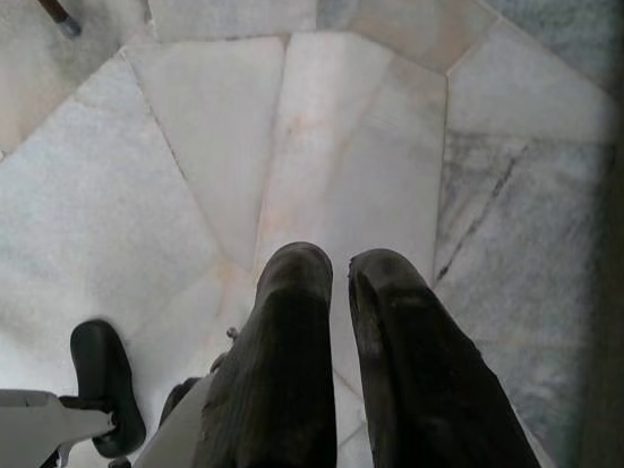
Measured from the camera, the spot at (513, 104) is 25.8 inches away.
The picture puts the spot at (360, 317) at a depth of 3.3 inches.
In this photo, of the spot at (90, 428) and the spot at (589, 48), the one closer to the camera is the spot at (90, 428).
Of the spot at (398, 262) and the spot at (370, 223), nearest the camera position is the spot at (398, 262).
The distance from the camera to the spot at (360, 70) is 25.5 inches.
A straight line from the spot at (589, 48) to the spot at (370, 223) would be 16.2 inches long.
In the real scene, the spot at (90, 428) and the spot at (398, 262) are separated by 23.4 inches, point to point.
